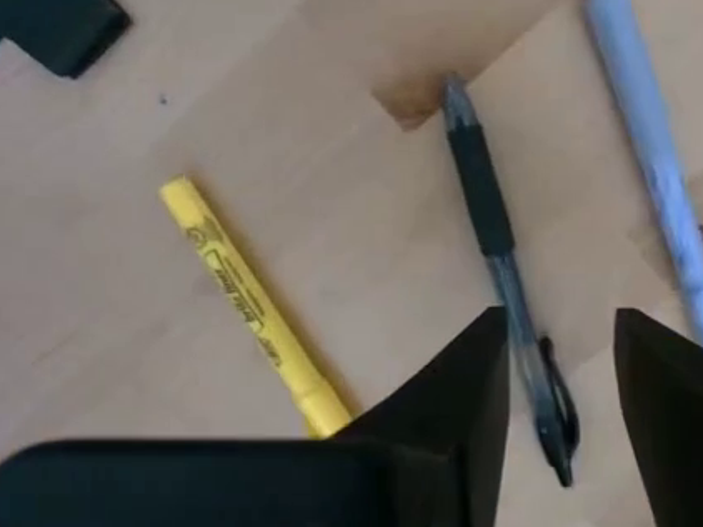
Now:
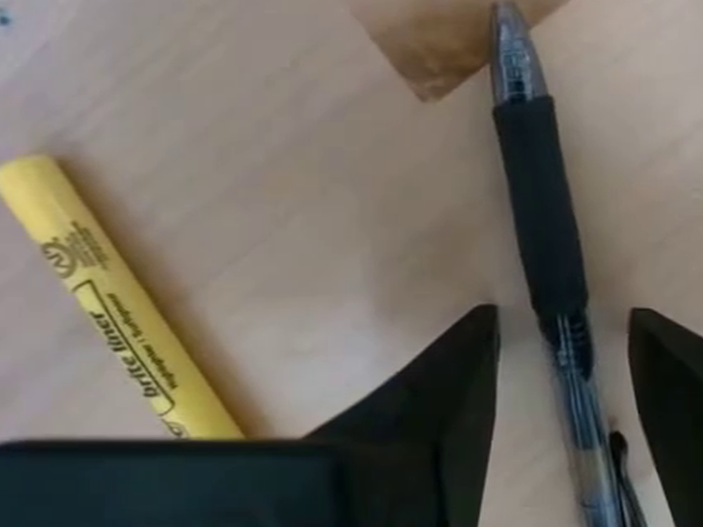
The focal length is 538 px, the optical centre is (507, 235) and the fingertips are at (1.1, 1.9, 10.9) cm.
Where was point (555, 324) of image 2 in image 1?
[494, 261]
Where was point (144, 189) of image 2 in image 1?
[242, 195]
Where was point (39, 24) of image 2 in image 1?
[183, 102]
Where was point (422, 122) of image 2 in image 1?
[405, 144]
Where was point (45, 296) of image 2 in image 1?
[185, 262]
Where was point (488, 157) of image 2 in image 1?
[447, 162]
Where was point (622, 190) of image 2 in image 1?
[532, 176]
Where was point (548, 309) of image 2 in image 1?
[491, 254]
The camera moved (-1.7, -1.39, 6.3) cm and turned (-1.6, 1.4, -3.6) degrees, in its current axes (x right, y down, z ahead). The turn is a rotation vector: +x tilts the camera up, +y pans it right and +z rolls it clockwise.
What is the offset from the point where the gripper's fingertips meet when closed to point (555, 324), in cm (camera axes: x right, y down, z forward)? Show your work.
Match in image 1: (494, 261)
Lens distortion: small
Corrected for the turn = (494, 261) rotated by (1.6, -1.4, 3.6) degrees = (480, 245)
Parallax in y = 245 - 324 = -79 px
Pixels from centre = 245 - 235 = 10 px
Depth = (focal length × move down - pixels from centre × move ahead) / parallax = (538 × (-1.39) - 10 × 6.3) / (-79) = (-747.82 - 63) / (-79) = -810.82 / (-79) = 10.3 cm
Right of the camera = (x - centre x) × depth / focal length = (555 - 507) × 10.3 / 538 = 0.9 cm
Down from the camera = (y - centre y) × depth / focal length = (324 - 235) × 10.3 / 538 = 1.7 cm
From the fingertips = (right, down, depth) - fingertips = (0.9, 1.7, 10.3) - (1.1, 1.9, 10.9) = (-0.2, -0.2, -0.6) cm
Between the fingers? yes
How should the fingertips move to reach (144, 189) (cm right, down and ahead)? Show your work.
Match in image 1: (242, 195)
Lens distortion: small
Corrected for the turn = (242, 195) rotated by (1.6, -1.4, 3.6) degrees = (228, 162)
Parallax in x = 228 - 144 = 84 px
Pixels from centre = 228 - 507 = -279 px
Depth = (focal length × move right - pixels from centre × move ahead) / parallax = (538 × (-1.7) - (-279) × 6.3) / 84 = (-914.6 - (-1757.7)) / 84 = 843.1 / 84 = 10.0 cm
Right of the camera = (x - centre x) × depth / focal length = (144 - 507) × 10.0 / 538 = -6.7 cm
Down from the camera = (y - centre y) × depth / focal length = (189 - 235) × 10.0 / 538 = -0.9 cm
From the fingertips = (right, down, depth) - fingertips = (-6.7, -0.9, 10.0) - (1.1, 1.9, 10.9) = (-7.8, -2.8, -0.9) cm
Between the fingers? no
